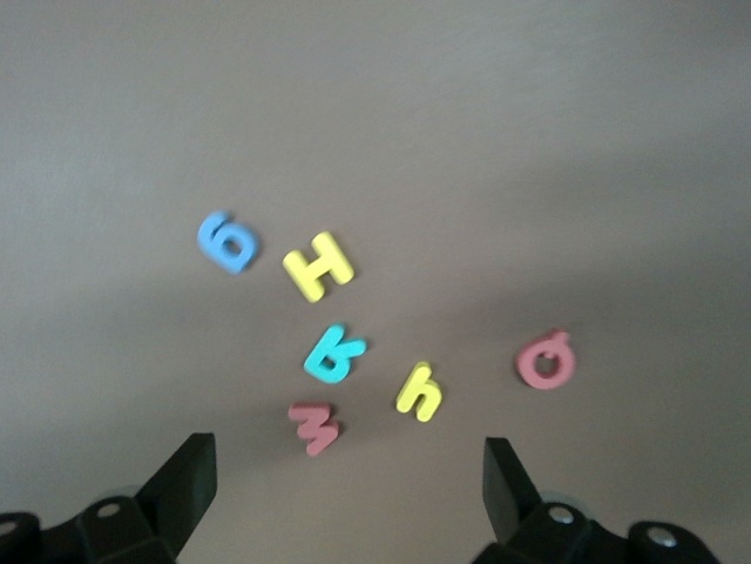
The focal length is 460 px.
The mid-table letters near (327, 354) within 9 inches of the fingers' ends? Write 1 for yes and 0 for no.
1

